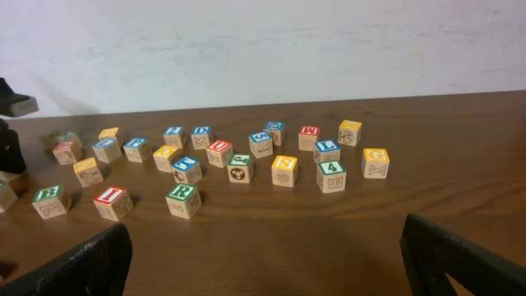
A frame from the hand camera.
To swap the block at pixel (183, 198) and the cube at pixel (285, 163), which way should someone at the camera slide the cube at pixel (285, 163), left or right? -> left
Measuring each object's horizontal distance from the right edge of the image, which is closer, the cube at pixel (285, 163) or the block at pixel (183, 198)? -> the cube
